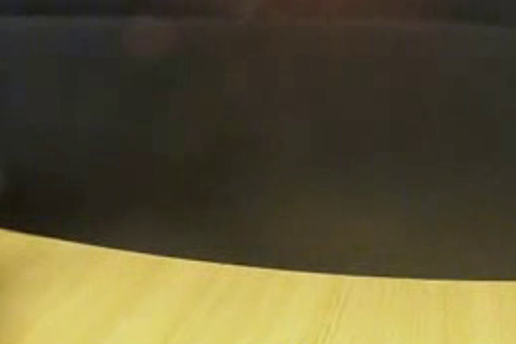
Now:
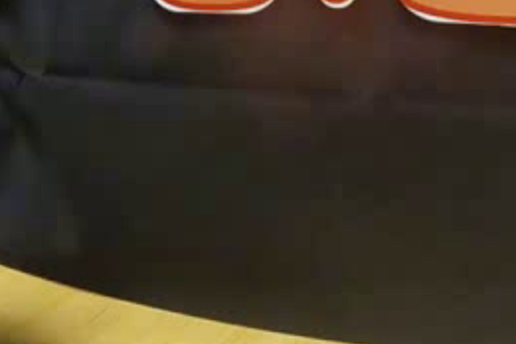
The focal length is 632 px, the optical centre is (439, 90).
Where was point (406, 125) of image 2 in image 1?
[288, 42]
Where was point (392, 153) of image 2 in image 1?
[277, 70]
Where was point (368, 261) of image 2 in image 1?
[266, 181]
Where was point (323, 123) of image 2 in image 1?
[212, 45]
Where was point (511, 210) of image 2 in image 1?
[393, 123]
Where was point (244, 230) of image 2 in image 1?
[149, 156]
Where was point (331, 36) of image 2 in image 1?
out of view
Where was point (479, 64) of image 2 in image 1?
out of view
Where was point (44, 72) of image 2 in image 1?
out of view
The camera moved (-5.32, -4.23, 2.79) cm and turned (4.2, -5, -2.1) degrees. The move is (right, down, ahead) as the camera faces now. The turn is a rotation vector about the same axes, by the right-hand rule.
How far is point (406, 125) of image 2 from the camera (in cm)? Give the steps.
Match in image 1: (288, 42)
Lens distortion: too large to triangulate
Depth by eye ~ 49.8 cm
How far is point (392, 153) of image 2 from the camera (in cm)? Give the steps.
Match in image 1: (277, 70)
Lens distortion: too large to triangulate
Depth by eye ~ 50.9 cm
